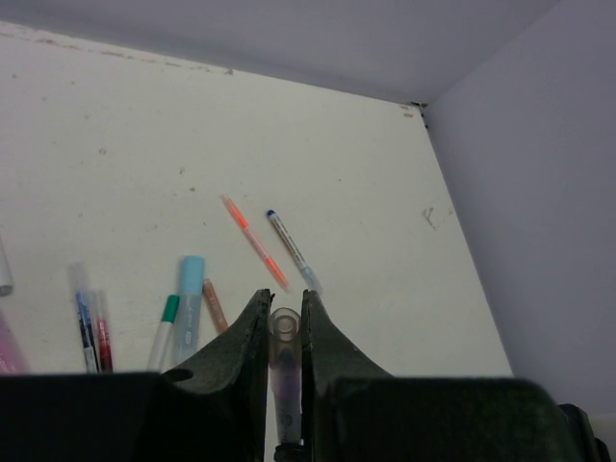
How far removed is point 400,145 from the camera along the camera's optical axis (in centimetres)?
74.9

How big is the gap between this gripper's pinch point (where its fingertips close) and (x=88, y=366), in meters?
0.303

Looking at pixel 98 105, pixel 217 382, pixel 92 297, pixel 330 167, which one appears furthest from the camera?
pixel 330 167

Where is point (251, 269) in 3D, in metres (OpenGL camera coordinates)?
(-0.080, -0.045, -0.481)

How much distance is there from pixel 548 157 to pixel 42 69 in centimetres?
78.1

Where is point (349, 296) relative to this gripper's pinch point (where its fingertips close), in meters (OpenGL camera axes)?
(0.061, -0.068, -0.401)

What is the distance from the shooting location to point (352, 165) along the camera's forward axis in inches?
25.73

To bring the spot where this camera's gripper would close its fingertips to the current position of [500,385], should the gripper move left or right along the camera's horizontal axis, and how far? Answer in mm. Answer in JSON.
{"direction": "right", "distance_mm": 25}

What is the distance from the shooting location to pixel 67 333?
0.354 m

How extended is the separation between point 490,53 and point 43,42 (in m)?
0.752

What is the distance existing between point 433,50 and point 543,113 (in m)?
0.231

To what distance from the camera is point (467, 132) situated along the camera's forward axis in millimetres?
804

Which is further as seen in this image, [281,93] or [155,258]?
[281,93]

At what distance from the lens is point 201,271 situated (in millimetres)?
429

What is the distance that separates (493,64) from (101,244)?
773 millimetres

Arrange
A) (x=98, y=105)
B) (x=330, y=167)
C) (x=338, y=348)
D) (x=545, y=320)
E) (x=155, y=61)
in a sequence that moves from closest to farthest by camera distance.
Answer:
(x=338, y=348)
(x=98, y=105)
(x=155, y=61)
(x=330, y=167)
(x=545, y=320)

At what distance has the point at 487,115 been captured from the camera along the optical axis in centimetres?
76.4

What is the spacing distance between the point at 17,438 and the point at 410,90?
872 millimetres

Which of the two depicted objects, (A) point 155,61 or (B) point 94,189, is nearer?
(B) point 94,189

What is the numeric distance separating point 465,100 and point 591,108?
0.793 feet

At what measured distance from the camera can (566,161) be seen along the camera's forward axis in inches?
25.66

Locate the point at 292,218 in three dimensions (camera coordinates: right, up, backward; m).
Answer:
(-0.031, 0.023, -0.543)

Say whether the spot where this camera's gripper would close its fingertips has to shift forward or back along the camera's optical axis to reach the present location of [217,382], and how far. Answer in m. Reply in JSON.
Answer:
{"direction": "back", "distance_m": 0.081}

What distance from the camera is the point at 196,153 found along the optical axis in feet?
1.628

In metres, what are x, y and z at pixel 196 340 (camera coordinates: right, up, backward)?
(-0.128, -0.116, -0.407)

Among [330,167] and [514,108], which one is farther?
[514,108]

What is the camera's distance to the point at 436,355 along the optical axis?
0.601 metres
